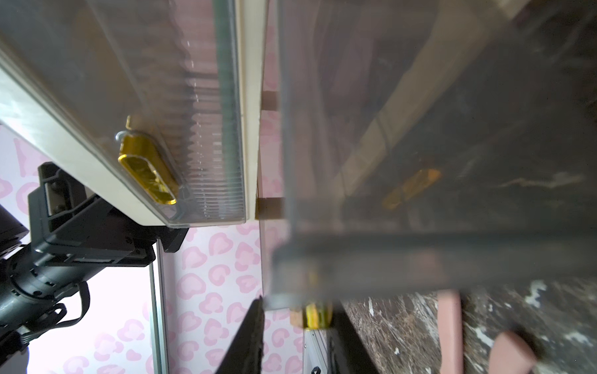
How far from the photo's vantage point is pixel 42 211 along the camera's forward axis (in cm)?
14.9

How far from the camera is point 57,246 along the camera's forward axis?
6.05 inches

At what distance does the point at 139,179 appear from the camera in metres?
0.11

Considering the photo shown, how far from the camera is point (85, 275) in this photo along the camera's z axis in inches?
7.98

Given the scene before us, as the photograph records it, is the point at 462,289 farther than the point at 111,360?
No

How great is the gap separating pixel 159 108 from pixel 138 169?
3.3cm

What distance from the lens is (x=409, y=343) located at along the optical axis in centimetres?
23.3

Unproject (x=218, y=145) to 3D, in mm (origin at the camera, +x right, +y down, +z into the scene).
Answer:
(-41, -20, 114)

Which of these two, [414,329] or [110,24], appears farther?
[414,329]

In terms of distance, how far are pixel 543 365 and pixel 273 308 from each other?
0.523ft

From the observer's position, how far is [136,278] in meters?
0.55

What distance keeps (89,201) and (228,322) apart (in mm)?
581

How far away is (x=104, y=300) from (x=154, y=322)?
5.45 inches

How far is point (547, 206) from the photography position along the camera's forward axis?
12.0 cm

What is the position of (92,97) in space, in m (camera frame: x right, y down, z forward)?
(-0.076, -0.031, 0.080)

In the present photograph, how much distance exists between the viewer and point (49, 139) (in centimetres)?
9.1

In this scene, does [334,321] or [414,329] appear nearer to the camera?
[334,321]
